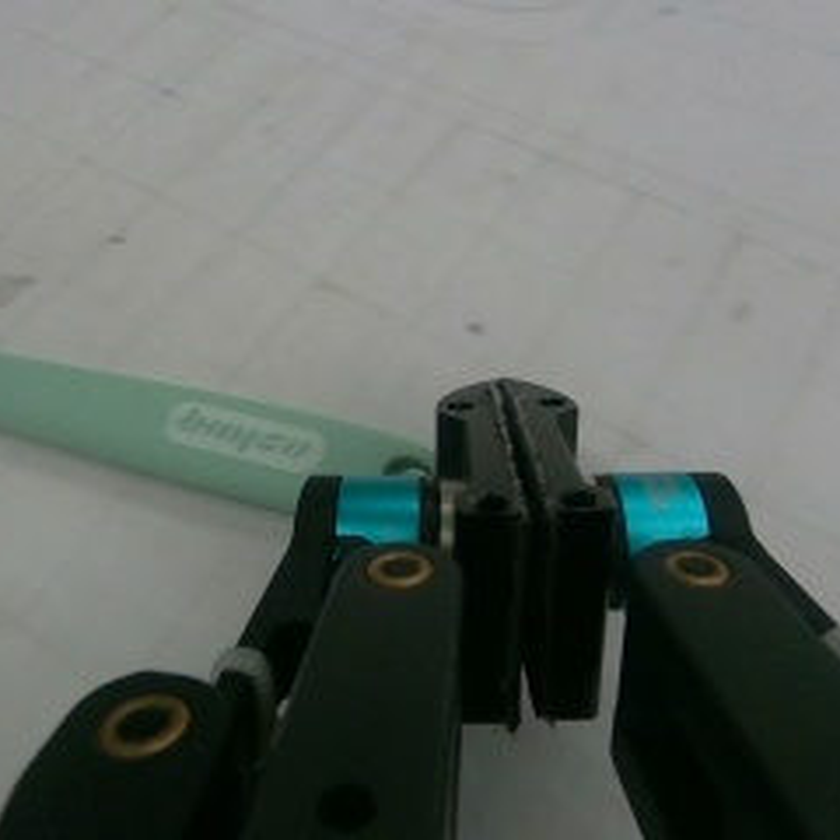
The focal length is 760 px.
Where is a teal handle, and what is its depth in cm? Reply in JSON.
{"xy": [225, 446], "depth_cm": 10.3}
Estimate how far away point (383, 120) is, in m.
0.157
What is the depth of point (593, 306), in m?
0.131
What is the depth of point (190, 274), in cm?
13.7
